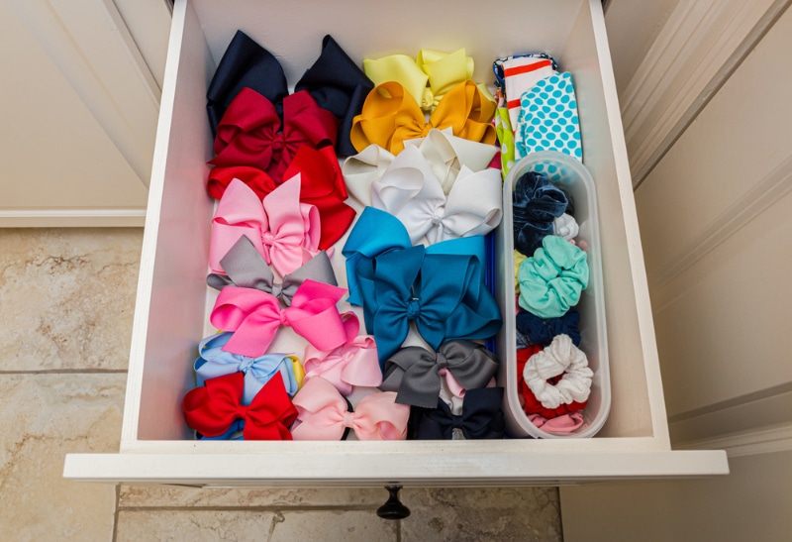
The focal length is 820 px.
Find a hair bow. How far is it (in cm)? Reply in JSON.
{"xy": [271, 82], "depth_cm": 77.3}
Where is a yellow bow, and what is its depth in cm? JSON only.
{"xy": [411, 122], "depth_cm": 76.6}
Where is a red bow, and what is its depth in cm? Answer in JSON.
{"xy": [311, 187], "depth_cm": 74.9}
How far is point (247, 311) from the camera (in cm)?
70.6
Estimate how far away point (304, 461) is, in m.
0.544
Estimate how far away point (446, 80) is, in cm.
77.2
